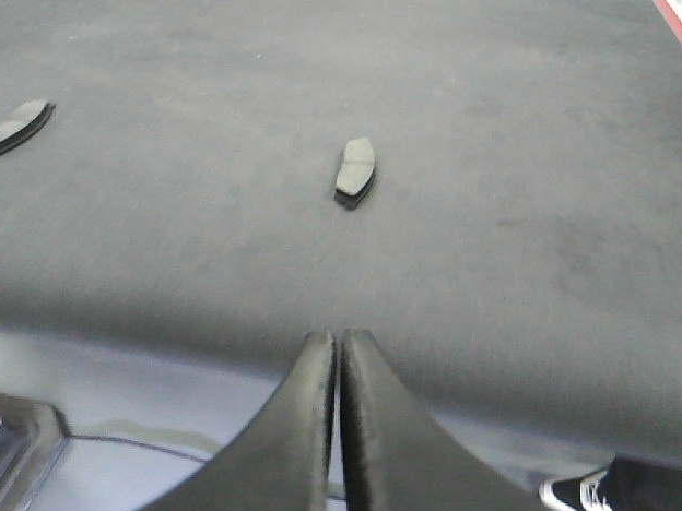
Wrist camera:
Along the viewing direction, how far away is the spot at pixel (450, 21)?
I'd estimate 88 cm.

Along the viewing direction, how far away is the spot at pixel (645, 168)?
I'd estimate 58 cm.

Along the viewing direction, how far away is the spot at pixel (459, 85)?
I'd estimate 71 cm.

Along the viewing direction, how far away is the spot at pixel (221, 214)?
I'd estimate 51 cm.

